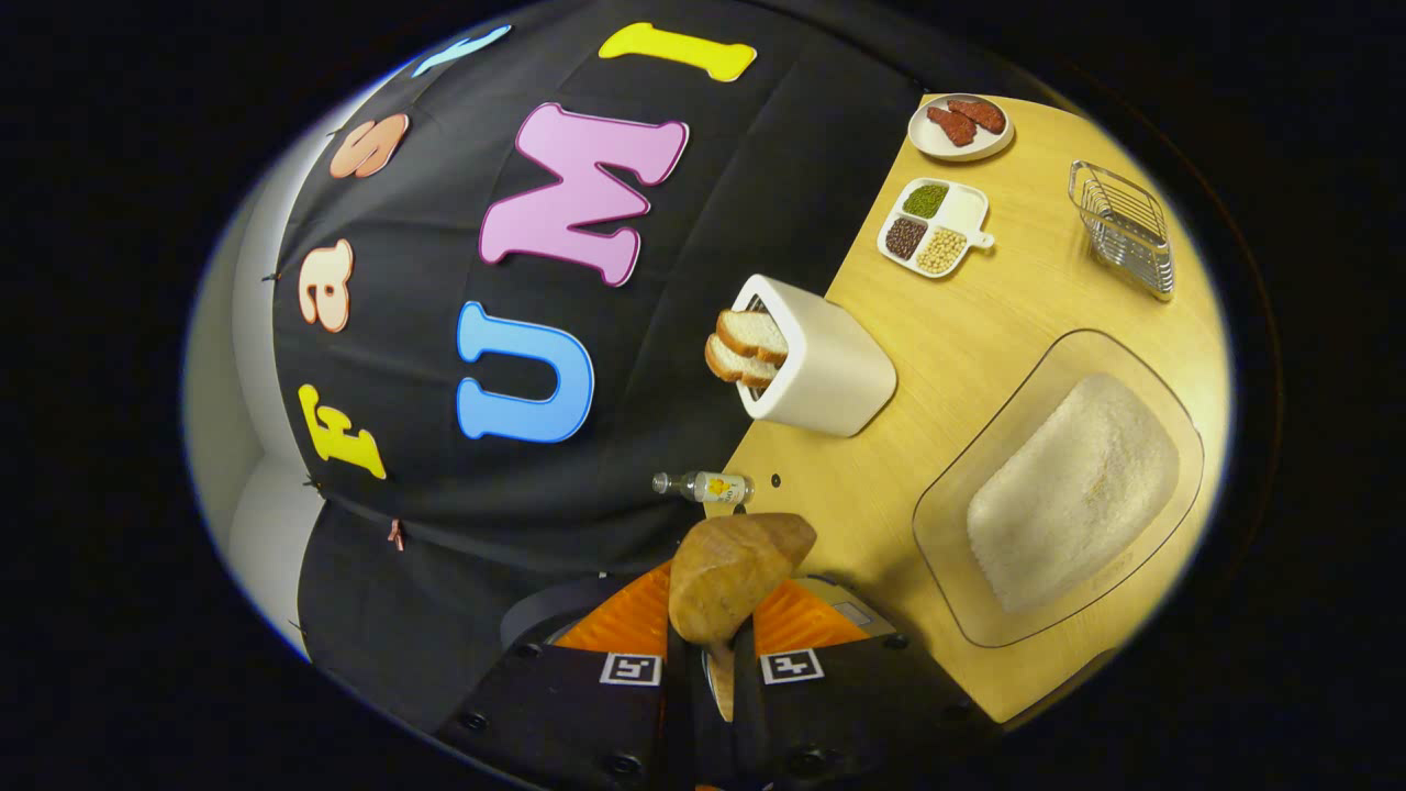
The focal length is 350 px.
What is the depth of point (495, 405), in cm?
66.9
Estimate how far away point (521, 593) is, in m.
0.923
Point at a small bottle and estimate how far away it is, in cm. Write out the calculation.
Position in the image: (705, 487)
Opposite edges: (652, 485), (753, 489)
Apparent size = sqrt((753 - 652)^2 + (489 - 485)^2) = 101 px
True size: about 19.2 cm
Depth = focal length * true size / apparent size = 350 * 19.2 / 101 = 66.5 cm
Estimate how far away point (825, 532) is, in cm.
45.9
